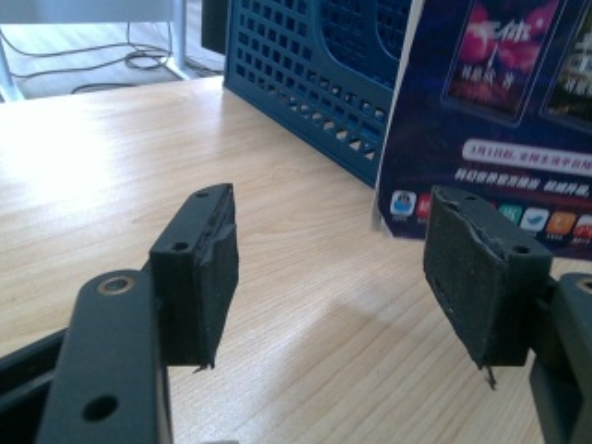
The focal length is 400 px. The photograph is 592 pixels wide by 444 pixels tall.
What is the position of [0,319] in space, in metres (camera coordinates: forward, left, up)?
(0.213, 0.154, -0.051)

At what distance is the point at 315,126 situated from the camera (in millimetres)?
406

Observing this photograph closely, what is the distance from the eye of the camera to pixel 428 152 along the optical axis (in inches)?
8.43

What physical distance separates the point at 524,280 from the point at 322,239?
0.231 m

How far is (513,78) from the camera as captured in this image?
19.2 cm

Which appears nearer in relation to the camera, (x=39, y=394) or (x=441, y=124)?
(x=39, y=394)

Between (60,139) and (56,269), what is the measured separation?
6.08 inches

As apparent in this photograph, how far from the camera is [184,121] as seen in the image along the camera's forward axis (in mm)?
410

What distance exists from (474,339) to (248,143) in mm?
340

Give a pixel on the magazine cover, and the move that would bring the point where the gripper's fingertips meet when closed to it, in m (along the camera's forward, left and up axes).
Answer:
(565, 130), offset (0.089, -0.128, 0.042)

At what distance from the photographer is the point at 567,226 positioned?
0.713 feet

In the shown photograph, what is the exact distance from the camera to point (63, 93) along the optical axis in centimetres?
164.0

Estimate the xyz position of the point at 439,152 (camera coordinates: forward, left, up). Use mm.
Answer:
(213, -77, 37)

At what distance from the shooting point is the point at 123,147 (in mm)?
353

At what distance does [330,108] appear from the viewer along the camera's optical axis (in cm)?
39.0

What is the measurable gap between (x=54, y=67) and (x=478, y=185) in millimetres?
2083

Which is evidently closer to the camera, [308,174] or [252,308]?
[252,308]

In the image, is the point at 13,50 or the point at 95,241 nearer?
the point at 95,241
